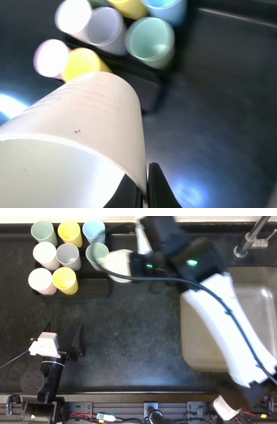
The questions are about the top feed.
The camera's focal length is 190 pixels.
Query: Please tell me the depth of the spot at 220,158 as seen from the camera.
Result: ~328 millimeters
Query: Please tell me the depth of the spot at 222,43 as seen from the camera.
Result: ~348 millimeters
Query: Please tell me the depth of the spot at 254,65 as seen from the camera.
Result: ~327 millimeters
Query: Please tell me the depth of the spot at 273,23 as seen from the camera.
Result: ~326 millimeters
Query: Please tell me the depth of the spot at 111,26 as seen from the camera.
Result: ~344 millimeters
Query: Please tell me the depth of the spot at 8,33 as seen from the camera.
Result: ~545 millimeters
